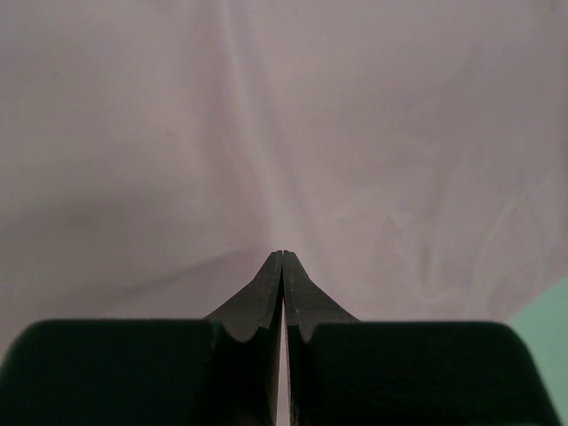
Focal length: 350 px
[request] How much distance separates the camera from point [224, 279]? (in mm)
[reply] 179
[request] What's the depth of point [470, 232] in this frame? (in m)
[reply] 0.242
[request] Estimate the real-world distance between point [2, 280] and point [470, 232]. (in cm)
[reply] 26.7
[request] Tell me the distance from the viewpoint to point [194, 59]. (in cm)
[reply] 18.8
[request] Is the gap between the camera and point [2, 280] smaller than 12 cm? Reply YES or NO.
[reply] NO
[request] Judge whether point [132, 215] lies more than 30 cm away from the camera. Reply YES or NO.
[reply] NO
